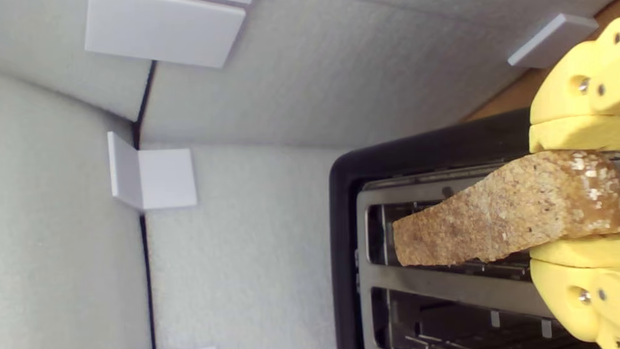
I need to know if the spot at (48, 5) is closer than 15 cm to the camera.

no

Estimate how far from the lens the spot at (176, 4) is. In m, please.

0.375 m

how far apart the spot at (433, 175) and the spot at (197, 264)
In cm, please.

26.5 cm

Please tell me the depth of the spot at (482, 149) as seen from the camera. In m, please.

0.336 m

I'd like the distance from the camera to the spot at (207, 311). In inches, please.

18.5 in

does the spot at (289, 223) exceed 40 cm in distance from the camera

yes

